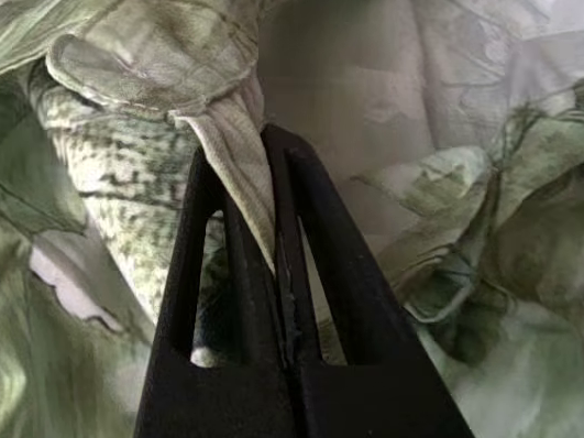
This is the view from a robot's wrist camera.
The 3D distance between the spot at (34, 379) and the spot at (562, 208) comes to 23.7 centimeters.
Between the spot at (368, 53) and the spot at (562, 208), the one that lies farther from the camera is the spot at (562, 208).
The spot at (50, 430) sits 19.5 centimeters from the camera.
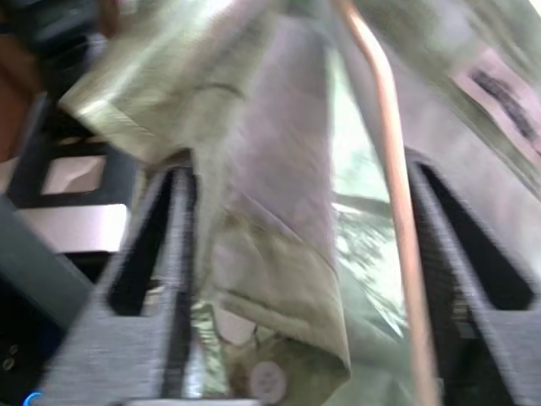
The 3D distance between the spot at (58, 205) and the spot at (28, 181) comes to 6.4 centimeters.
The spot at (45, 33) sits 48.4 centimeters from the camera.
